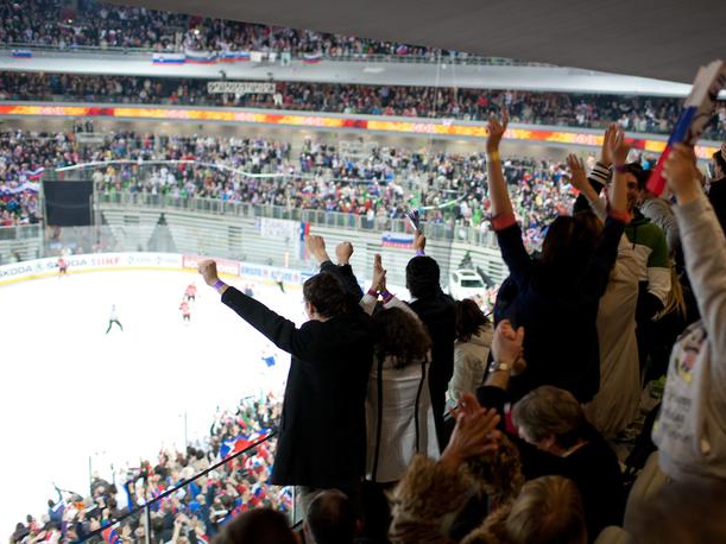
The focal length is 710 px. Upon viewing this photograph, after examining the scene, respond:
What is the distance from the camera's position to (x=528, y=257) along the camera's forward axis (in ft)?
6.75

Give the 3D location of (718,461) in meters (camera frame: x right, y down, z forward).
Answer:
(0.75, 0.40, 1.49)

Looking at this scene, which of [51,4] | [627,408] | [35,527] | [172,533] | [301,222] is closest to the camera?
[627,408]

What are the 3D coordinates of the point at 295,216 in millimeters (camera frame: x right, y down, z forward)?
(-1715, -1401, 18149)

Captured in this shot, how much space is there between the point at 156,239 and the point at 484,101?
39.1ft

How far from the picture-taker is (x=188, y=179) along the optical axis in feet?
81.0

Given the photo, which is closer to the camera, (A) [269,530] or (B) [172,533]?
(A) [269,530]

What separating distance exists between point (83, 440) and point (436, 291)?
893 centimetres

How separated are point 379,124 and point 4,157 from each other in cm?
1239

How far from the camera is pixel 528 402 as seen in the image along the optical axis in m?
1.73

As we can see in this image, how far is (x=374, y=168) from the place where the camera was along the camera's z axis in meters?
24.3

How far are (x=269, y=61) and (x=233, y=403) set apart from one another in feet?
55.9

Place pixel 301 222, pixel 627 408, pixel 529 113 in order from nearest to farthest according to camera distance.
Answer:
pixel 627 408
pixel 301 222
pixel 529 113

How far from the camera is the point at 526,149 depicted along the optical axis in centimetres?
2370

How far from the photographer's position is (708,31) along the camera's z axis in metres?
3.22

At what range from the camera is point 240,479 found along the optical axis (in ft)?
11.2

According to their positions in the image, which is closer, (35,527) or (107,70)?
(35,527)

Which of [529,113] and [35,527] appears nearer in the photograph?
[35,527]

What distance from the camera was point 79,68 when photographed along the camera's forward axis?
86.6 feet

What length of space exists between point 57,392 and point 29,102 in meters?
16.7

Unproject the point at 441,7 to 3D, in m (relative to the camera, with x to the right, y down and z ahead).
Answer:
(0.34, -1.13, 3.05)

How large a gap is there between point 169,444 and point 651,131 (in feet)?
49.5

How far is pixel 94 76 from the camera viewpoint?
28.2 m
